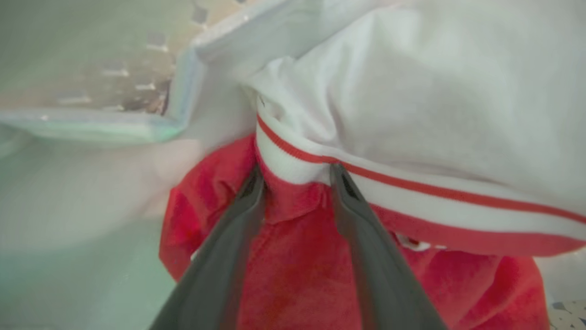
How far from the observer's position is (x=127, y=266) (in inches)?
3.89

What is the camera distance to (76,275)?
0.08 m

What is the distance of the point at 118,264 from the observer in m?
0.10

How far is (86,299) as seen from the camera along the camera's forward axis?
3.52 inches

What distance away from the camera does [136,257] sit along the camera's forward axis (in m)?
0.10
